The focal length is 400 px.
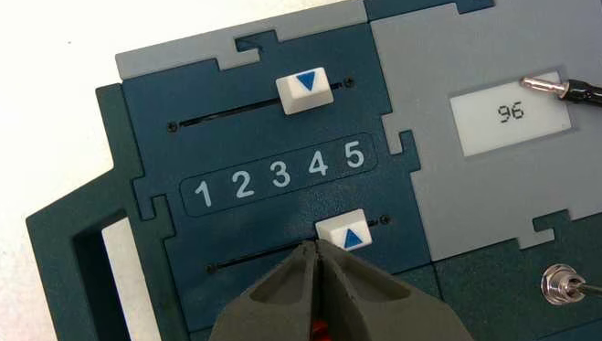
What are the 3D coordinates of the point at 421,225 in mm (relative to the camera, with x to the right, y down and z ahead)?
(48, 22, 159)

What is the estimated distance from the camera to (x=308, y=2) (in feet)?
0.813

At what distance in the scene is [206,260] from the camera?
5.84 inches

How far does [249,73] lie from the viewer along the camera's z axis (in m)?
0.155

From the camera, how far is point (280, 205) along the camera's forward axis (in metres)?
0.153

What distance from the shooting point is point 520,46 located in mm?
168

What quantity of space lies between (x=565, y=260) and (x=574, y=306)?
0.020 metres

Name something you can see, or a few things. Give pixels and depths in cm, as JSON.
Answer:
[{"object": "dark green switch panel", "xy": [489, 305], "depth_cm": 15.9}, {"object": "bottom slider", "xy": [345, 229], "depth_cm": 15.0}, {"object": "display", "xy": [511, 118], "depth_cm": 16.6}, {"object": "grey panel", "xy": [434, 76], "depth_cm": 16.3}]

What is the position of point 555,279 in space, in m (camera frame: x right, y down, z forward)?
(0.103, 0.044, 0.160)

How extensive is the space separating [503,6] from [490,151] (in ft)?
0.198

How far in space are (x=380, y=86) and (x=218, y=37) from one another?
66 mm

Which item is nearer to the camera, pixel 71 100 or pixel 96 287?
pixel 96 287

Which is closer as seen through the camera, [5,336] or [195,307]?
[195,307]

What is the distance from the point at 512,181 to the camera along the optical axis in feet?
0.538

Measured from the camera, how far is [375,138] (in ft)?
0.521

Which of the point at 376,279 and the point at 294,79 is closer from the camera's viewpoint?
the point at 376,279

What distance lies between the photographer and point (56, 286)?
0.469ft

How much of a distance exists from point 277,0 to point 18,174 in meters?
0.186
